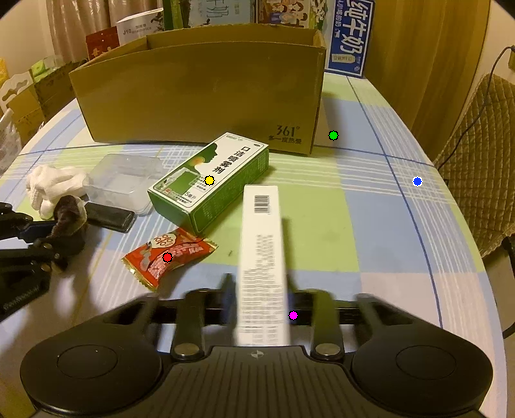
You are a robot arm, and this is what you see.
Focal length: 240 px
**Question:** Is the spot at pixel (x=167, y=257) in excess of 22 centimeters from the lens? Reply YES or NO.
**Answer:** NO

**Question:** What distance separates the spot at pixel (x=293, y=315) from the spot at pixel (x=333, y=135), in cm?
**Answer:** 26.7

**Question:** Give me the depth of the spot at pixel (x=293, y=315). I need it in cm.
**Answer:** 9.7

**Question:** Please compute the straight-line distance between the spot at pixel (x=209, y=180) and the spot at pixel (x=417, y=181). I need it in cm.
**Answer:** 24.2

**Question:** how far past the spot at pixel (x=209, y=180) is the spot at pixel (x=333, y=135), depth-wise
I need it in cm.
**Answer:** 9.9

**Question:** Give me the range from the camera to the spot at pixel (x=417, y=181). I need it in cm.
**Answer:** 24.5

